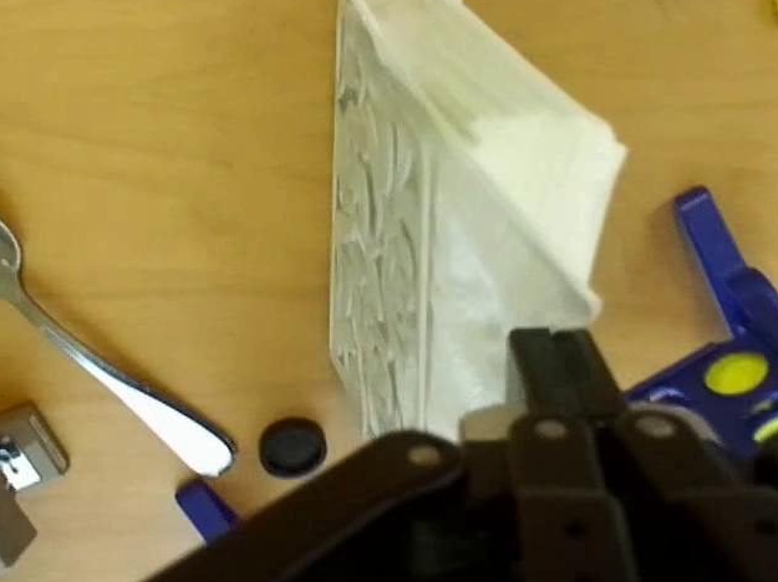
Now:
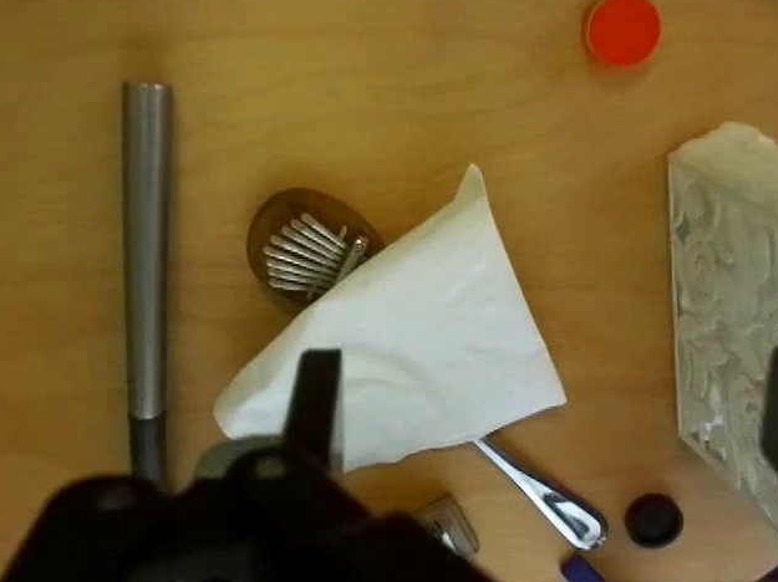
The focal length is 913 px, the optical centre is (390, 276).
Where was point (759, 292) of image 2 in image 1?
[384, 206]
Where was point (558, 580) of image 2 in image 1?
[172, 509]
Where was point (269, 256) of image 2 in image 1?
out of view
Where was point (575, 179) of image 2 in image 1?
[211, 11]
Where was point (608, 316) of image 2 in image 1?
[249, 201]
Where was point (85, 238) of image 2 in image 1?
out of view
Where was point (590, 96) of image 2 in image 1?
out of view
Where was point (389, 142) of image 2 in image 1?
out of view
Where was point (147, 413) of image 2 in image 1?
out of view
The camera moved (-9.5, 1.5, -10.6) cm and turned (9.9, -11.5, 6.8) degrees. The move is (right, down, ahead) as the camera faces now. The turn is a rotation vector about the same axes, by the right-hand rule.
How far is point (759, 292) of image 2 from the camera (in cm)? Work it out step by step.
Same point in image 1: (384, 206)
Lens distortion: small
With the camera's turn undone = (384, 206) rotated by (-9.9, 11.5, -6.8) degrees = (571, 355)
Shift in x = 571 - 759 = -188 px
Pixels from centre = 571 - 390 = 181 px
Depth = (focal length * move right - pixels from centre * move ahead) / shift = (913 * (-9.5) - 181 * (-10.6)) / (-188) = (-8673.5 - (-1918.6)) / (-188) = -6754.9 / (-188) = 35.9 cm
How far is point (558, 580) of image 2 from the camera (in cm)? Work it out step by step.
Same point in image 1: (172, 509)
Lens distortion: small
With the camera's turn undone = (172, 509) rotated by (-9.9, 11.5, -6.8) degrees = (391, 693)
Shift in x = 391 - 558 = -167 px
Pixels from centre = 391 - 390 = 1 px
Depth = (focal length * move right - pixels from centre * move ahead) / shift = (913 * (-9.5) - 1 * (-10.6)) / (-167) = (-8673.5 - (-10.6)) / (-167) = -8662.9 / (-167) = 51.9 cm
